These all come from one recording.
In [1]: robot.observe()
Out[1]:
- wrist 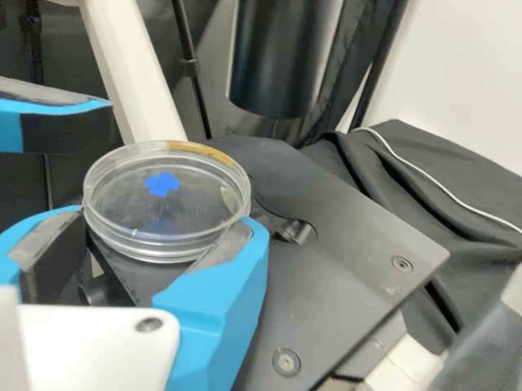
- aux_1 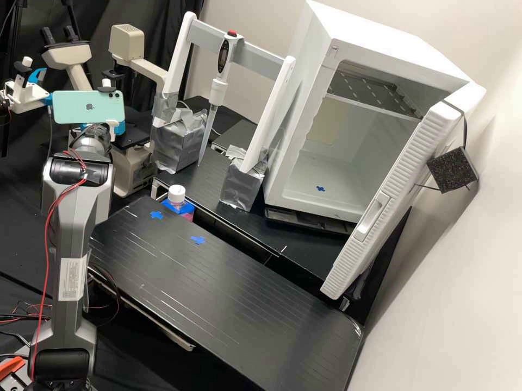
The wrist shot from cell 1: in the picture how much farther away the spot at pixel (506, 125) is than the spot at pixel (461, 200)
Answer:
21.7 centimetres
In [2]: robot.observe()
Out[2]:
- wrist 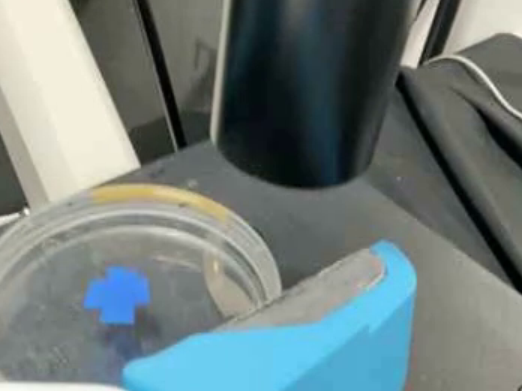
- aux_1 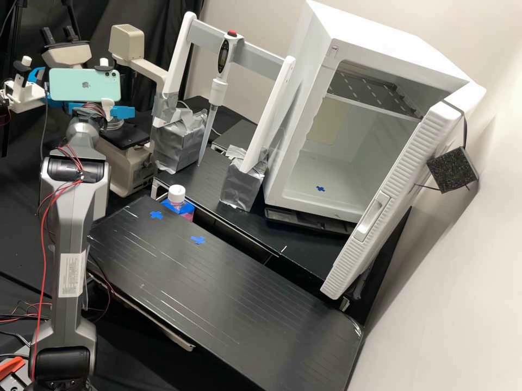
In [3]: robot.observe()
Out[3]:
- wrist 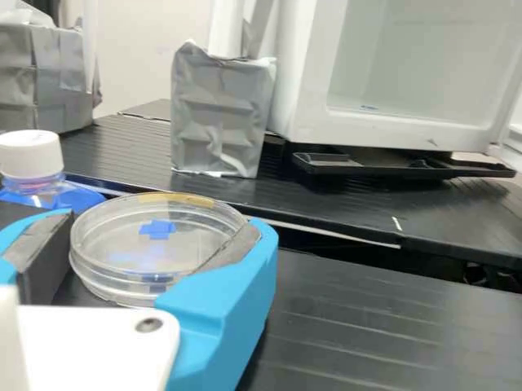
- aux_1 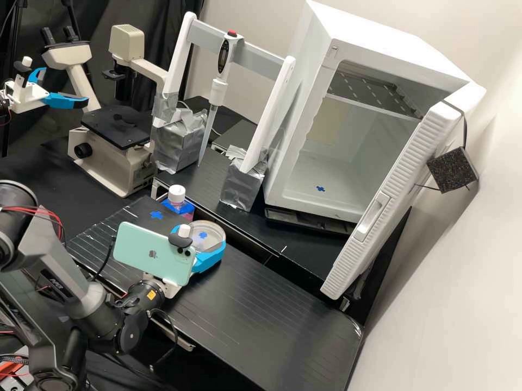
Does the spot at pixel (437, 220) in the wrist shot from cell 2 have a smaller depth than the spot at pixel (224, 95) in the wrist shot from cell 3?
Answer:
no
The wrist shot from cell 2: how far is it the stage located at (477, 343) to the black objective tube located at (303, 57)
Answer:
14.5 centimetres
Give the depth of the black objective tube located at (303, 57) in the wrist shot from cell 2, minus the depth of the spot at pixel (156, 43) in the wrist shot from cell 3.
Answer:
-99.3 centimetres
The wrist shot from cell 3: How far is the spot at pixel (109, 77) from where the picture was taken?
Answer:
121.6 centimetres
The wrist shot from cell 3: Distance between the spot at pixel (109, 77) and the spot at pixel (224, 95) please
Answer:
108.9 centimetres
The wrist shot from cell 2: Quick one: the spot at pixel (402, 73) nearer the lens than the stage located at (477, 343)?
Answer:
no
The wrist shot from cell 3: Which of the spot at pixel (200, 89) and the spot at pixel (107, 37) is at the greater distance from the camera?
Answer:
the spot at pixel (107, 37)
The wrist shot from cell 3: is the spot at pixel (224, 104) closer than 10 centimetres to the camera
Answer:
no
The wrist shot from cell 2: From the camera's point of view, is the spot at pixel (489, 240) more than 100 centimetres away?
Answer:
no
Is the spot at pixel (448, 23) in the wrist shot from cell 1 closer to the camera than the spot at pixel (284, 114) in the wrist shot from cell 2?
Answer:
no
